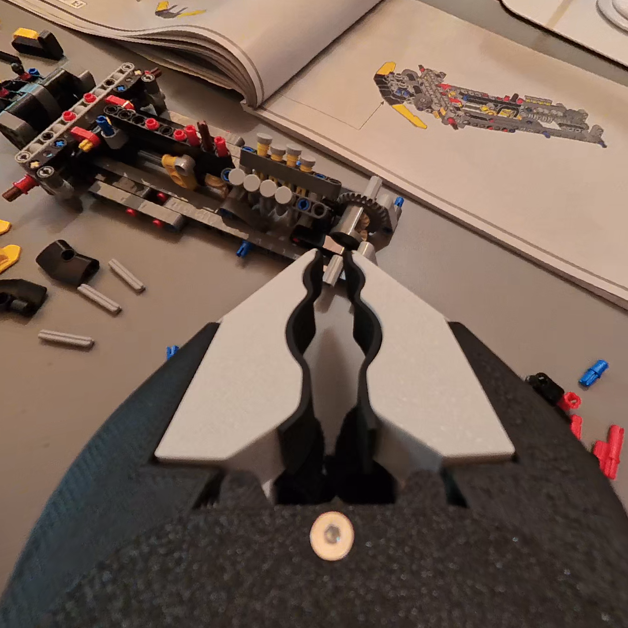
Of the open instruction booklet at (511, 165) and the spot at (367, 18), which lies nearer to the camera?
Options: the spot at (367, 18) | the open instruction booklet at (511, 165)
the open instruction booklet at (511, 165)
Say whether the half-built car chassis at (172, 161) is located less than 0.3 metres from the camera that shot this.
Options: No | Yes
Yes
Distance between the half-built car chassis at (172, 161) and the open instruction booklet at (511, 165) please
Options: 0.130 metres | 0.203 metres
0.203 metres
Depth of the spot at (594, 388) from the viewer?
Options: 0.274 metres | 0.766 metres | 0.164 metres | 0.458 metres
0.164 metres
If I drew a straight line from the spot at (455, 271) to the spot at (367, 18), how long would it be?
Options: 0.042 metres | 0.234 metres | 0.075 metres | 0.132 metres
0.234 metres
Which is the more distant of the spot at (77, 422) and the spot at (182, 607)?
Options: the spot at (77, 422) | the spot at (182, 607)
the spot at (77, 422)
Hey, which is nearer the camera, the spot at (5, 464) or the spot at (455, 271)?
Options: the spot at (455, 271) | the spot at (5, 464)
the spot at (5, 464)
